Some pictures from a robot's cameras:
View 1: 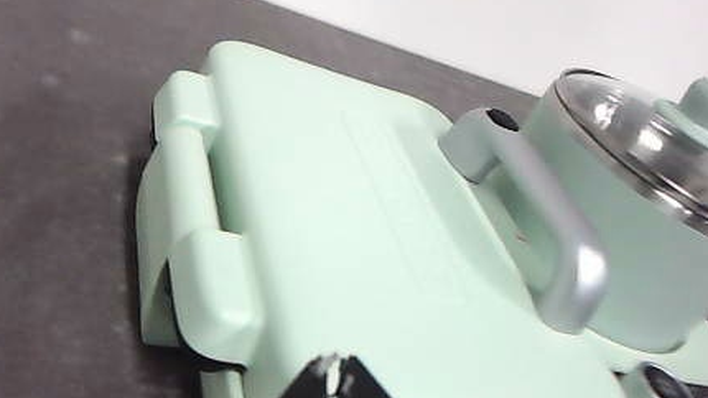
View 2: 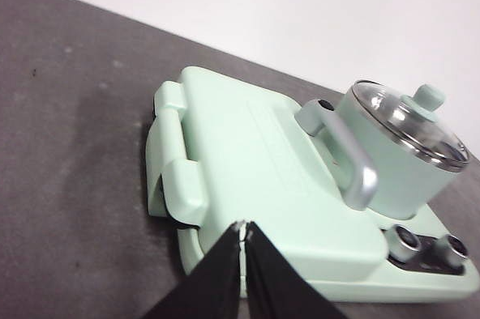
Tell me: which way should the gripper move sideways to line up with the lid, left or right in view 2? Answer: right
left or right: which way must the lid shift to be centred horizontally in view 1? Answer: left
